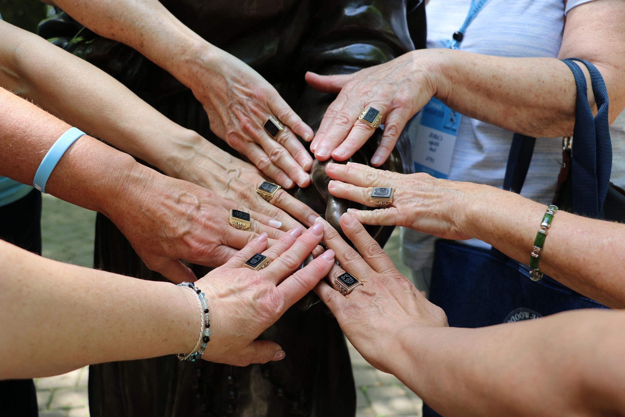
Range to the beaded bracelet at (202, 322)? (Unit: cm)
55.8cm
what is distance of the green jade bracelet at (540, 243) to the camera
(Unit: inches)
24.1in
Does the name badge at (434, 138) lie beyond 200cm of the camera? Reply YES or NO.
NO
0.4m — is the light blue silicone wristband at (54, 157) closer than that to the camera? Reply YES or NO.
NO
